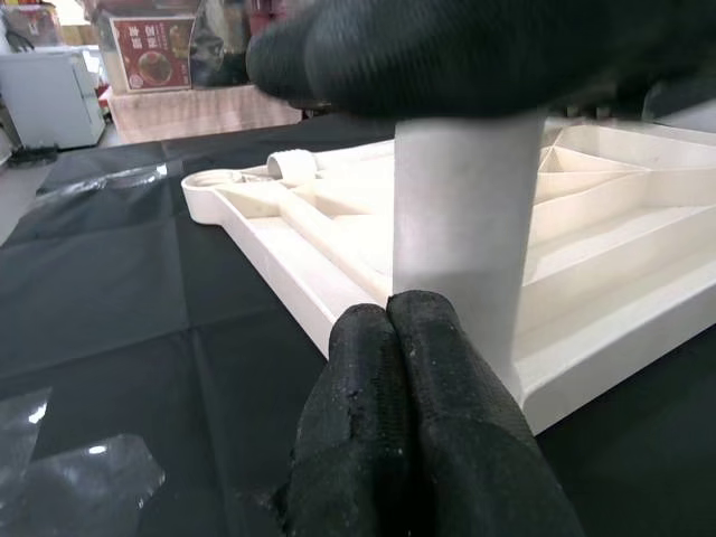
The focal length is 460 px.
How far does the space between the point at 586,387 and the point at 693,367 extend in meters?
0.071

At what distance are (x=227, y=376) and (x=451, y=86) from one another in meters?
0.205

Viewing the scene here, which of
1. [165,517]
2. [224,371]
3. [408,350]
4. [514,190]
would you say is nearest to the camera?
[408,350]

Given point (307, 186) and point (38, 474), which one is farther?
point (307, 186)

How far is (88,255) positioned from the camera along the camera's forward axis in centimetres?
36.9

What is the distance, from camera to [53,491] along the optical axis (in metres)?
0.183

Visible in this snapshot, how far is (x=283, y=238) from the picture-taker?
1.121 feet

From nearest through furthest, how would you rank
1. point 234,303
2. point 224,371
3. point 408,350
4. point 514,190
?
point 408,350 < point 514,190 < point 224,371 < point 234,303

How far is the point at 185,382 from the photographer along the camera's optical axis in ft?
0.776

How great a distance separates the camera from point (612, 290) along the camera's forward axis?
250 millimetres

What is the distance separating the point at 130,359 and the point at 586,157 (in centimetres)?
39.9

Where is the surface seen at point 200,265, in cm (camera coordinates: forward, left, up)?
(34.5, 12.2, 0.2)

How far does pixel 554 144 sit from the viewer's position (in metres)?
0.455

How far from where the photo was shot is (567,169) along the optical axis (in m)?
0.425

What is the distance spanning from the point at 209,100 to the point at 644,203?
1.115m

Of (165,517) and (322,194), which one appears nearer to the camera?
(165,517)

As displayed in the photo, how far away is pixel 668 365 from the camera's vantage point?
0.737 feet

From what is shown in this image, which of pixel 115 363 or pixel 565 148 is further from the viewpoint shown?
pixel 565 148

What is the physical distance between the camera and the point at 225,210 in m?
0.368

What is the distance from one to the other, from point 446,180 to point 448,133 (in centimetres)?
1.1

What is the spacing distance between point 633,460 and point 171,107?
1257 millimetres

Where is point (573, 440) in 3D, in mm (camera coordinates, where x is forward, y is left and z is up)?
(189, -87, -71)

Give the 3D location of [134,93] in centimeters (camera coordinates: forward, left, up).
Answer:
(114.6, 57.5, 44.2)
